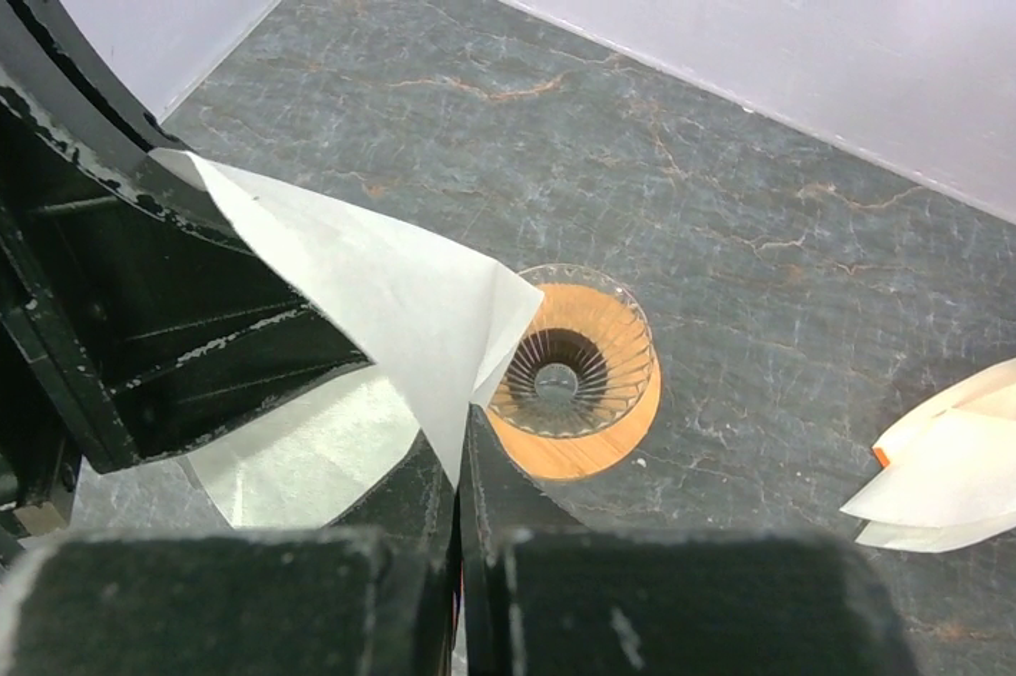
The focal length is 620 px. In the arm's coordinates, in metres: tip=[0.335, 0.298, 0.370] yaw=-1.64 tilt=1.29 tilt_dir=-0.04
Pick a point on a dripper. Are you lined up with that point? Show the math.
Dripper: pixel (575, 374)
Spot straight below the gripper: (513, 547)
Gap right in the picture ~ 0.046 m
Gap up in the picture ~ 0.089 m
Picture right, in the arm's axes = (cos(yaw), sin(yaw)) = (cos(-1.64), sin(-1.64)) = (-0.069, -0.998)
Picture up, in the arm's axes = (-sin(yaw), cos(yaw)) = (0.998, -0.069)
Move = gap right * picture right + gap up * picture up = 0.046 * (-0.069, -0.998) + 0.089 * (0.998, -0.069) = (0.086, -0.052) m
Target = tip + move = (0.335, 0.298) + (0.086, -0.052) = (0.421, 0.246) m
Distance to move = sqrt(0.086**2 + (-0.052)**2) = 0.100 m
Lined up (within 0.02 m)? 0.100 >= 0.02, so no
